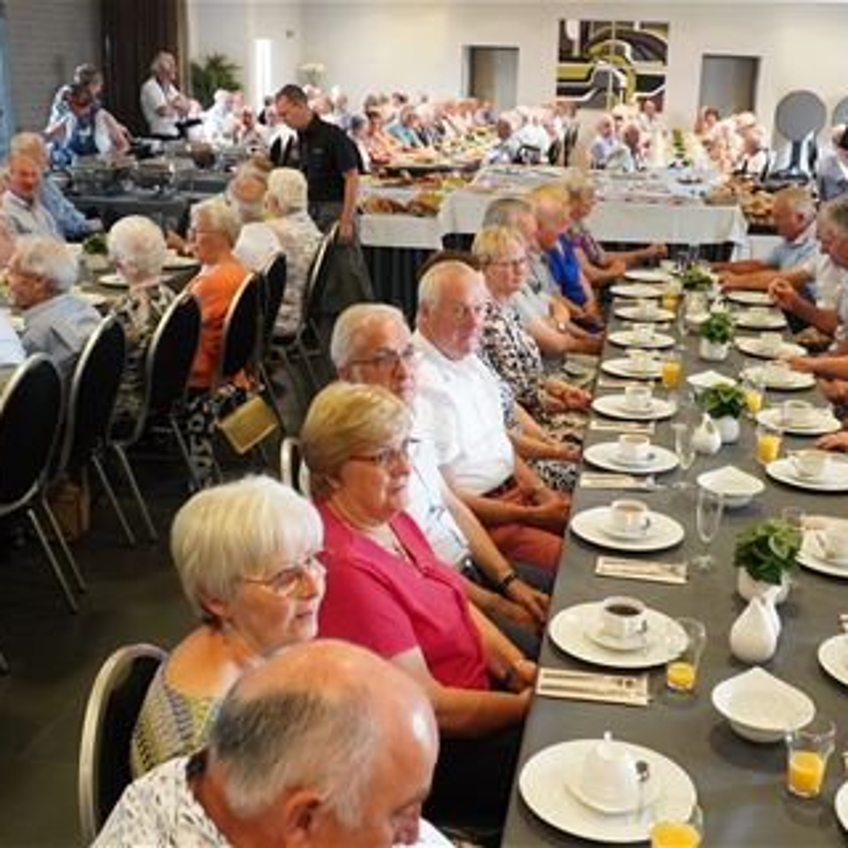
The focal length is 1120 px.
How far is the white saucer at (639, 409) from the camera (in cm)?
346.9
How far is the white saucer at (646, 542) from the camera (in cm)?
249.4
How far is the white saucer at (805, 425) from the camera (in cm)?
342.0
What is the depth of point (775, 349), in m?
4.43
